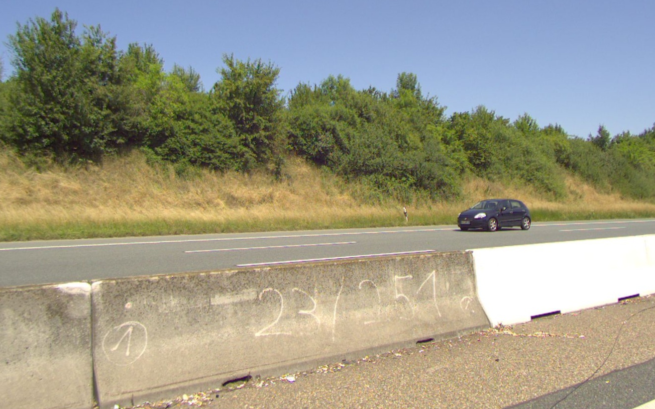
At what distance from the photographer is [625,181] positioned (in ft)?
171

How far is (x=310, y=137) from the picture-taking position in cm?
3440

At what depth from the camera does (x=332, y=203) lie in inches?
1186

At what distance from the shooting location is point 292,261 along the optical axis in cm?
1066

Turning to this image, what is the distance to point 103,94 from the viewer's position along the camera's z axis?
25630mm

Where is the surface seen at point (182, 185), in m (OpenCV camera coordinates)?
(-8.00, -1.02, 26.51)

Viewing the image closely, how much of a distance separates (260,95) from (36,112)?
13.4 m

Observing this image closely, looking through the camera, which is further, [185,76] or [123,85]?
[185,76]

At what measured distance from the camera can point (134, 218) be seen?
1994 cm

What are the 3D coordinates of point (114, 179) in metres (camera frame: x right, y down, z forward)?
(-10.96, -1.21, 24.40)

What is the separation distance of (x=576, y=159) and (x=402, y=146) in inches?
1024

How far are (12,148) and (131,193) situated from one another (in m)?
5.98

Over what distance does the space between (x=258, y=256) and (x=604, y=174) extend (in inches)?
2061

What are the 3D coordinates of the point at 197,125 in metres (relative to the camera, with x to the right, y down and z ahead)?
(-7.73, -4.50, 28.44)

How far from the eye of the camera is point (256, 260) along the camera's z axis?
1075 cm

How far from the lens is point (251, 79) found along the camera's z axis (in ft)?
98.0

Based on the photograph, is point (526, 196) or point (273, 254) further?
point (526, 196)

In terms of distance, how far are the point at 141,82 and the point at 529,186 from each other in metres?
33.1

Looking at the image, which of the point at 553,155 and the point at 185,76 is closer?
the point at 185,76

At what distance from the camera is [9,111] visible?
22.4 m

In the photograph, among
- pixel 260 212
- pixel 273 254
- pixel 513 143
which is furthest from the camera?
pixel 513 143

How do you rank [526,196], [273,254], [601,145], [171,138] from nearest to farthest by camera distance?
[273,254] < [171,138] < [526,196] < [601,145]

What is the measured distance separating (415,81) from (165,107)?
3088 cm
